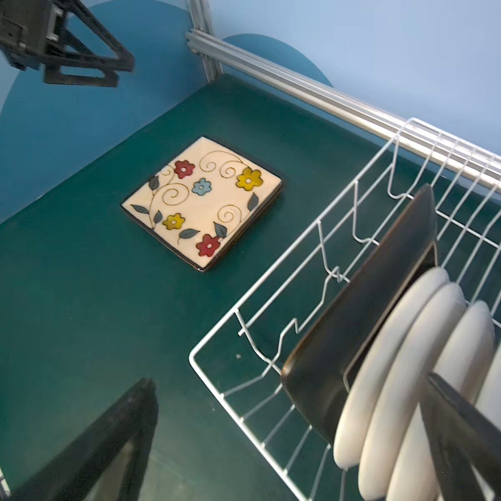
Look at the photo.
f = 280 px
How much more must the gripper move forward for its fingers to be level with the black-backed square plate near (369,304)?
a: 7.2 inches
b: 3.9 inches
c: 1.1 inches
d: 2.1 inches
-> b
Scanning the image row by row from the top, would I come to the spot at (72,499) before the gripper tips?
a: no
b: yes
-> a
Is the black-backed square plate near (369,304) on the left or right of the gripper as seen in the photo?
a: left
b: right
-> b
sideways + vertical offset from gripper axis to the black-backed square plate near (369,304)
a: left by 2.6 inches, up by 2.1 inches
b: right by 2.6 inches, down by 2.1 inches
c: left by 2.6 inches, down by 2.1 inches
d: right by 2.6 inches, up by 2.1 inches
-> b
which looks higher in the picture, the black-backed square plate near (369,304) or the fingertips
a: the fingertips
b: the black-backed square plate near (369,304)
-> b
